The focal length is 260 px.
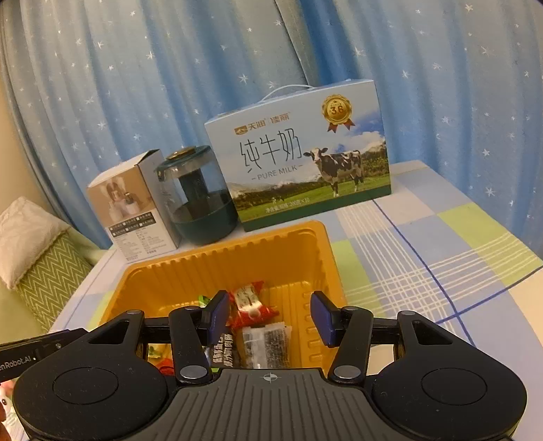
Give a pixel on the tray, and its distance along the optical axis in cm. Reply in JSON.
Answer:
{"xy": [236, 251], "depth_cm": 30.0}

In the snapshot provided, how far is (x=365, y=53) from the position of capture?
1.465ft

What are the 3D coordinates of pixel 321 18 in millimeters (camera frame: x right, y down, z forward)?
(122, -493, 489)

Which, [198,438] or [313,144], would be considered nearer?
[198,438]

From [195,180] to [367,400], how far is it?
0.430 metres

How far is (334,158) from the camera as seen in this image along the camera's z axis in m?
0.406

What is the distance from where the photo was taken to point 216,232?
455 mm

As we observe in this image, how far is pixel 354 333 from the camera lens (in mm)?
75

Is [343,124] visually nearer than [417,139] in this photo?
Yes

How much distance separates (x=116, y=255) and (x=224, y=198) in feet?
1.059

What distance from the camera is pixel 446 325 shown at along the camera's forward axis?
20.1 centimetres

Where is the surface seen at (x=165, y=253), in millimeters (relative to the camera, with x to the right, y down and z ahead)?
(-210, 64, 486)

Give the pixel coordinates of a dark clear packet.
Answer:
(267, 345)

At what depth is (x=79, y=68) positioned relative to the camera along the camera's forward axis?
65.4 centimetres

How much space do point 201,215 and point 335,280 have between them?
29.4 centimetres

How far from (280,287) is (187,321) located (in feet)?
0.774

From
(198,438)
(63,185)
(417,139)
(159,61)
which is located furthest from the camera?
(63,185)

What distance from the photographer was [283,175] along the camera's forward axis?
42.0cm

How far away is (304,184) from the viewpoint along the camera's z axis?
0.427 metres
